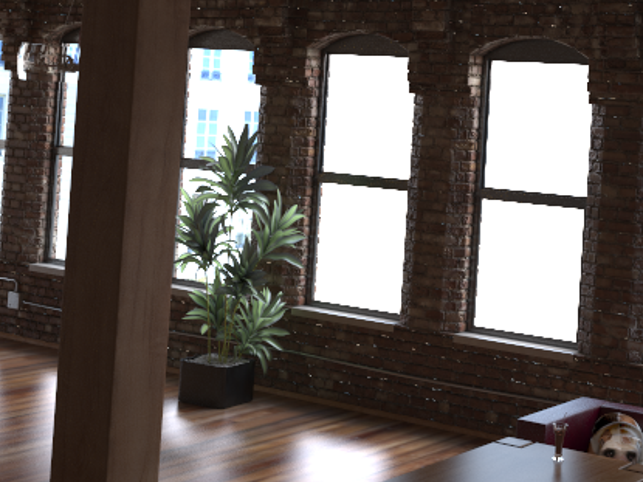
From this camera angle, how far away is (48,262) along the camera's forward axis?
12620 mm

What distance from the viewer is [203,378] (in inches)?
409

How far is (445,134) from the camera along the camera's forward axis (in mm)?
9914

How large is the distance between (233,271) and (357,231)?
1032 mm

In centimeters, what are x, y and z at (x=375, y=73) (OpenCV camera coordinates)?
(41, -128, 1049)

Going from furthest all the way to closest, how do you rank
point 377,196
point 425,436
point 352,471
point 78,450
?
point 377,196 → point 425,436 → point 352,471 → point 78,450

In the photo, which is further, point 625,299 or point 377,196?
point 377,196

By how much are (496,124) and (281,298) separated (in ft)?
7.42

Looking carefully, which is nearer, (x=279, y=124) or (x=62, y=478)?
(x=62, y=478)

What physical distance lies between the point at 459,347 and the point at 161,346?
4.77 metres

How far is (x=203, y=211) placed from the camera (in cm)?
1014

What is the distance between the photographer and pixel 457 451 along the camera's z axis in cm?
942

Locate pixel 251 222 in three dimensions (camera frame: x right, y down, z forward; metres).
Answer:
(-0.55, -0.16, 11.11)

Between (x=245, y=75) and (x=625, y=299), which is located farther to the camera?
(x=245, y=75)

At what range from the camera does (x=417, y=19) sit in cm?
975

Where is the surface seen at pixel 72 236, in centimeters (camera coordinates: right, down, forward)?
(-95, -2, 536)

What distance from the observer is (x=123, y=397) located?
5.32 meters

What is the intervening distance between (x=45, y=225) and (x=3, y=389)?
2329 mm

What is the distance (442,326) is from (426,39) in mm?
2073

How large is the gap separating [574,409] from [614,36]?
251cm

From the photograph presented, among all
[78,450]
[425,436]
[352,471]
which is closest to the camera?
[78,450]

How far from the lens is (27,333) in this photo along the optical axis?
41.3ft

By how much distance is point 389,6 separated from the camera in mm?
10112
